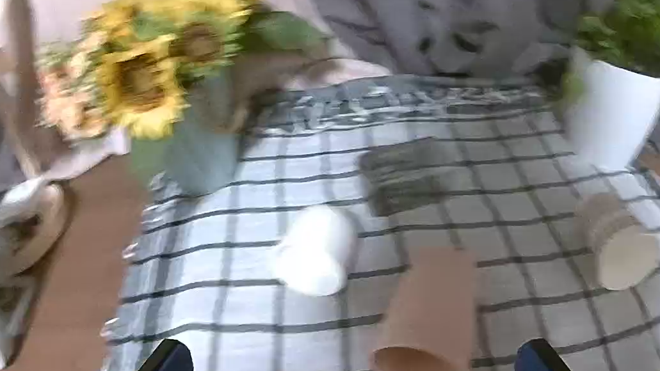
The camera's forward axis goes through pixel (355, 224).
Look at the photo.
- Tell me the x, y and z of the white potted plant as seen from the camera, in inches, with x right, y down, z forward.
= [12.6, -6.3, 14.6]
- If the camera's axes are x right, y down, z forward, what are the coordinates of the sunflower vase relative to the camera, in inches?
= [-6.4, -5.0, 11.7]
